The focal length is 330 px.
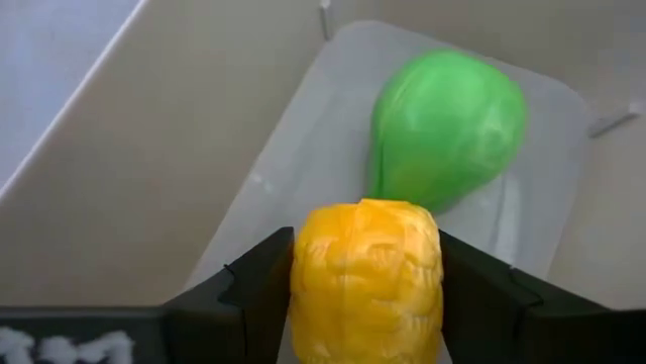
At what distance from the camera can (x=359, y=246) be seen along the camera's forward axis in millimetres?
80

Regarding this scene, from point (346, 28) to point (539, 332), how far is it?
0.146m

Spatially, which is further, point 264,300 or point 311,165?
point 311,165

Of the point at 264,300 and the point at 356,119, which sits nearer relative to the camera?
the point at 264,300

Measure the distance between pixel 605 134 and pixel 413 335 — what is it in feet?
0.395

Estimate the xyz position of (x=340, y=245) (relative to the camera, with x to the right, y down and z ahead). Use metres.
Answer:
(0.004, 0.016, 0.083)

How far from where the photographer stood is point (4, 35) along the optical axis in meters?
0.165

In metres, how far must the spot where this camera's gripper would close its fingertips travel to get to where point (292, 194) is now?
0.039

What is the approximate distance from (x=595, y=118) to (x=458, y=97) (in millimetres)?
85

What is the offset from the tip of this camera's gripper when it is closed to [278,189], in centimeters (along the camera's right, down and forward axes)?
(-3.0, -1.6, 2.9)

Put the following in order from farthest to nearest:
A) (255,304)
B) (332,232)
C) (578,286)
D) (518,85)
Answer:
(518,85) → (578,286) → (332,232) → (255,304)

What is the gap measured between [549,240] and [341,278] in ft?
0.309

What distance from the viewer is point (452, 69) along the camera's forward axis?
9.7 cm

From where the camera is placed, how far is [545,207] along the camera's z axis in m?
0.128

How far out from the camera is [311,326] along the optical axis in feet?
0.271

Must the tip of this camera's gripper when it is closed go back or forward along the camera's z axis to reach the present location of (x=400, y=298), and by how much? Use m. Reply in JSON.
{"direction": "back", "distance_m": 0.032}

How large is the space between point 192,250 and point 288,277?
53 millimetres

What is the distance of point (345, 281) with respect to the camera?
0.257 feet

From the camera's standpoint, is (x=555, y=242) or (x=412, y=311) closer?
(x=412, y=311)

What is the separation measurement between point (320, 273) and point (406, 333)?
0.025m

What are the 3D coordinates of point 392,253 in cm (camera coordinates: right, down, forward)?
(1.6, 1.7, 7.9)

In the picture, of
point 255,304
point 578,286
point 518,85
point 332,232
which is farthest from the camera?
point 518,85

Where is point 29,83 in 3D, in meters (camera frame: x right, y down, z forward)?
(-0.142, -0.048, 0.156)

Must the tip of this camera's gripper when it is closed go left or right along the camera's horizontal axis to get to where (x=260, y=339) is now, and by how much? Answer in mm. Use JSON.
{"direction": "left", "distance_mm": 24}

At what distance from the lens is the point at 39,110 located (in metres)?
0.151

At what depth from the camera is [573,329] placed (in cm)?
4.7

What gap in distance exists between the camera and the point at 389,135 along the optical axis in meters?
0.102
